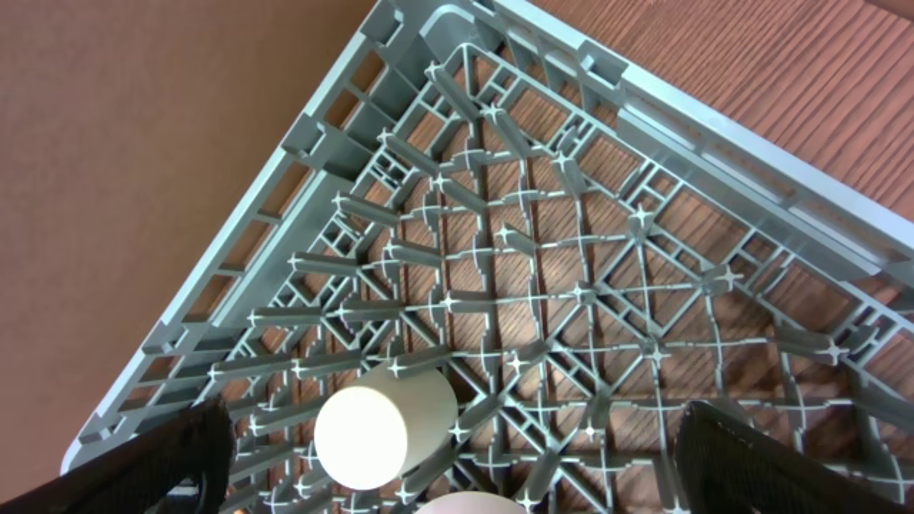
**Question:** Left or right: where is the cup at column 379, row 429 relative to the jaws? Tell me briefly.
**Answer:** Should be left.

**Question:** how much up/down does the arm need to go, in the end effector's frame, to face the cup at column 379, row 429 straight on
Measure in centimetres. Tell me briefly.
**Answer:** Around 12.6 centimetres down, I think.

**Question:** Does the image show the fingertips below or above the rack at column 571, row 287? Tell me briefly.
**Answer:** The fingertips appear below the rack at column 571, row 287 in the image.

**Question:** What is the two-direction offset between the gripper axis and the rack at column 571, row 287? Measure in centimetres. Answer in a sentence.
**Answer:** It's 8.4 centimetres right and 8.8 centimetres down in the gripper's frame.

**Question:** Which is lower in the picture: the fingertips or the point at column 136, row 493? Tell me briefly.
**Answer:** In the picture, the point at column 136, row 493 appears lower than the fingertips.

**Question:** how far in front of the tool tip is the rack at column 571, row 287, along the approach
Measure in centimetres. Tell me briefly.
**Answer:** The rack at column 571, row 287: 22.2 centimetres.

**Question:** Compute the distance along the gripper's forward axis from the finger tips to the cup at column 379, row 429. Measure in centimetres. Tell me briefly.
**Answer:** Approx. 12.4 centimetres.

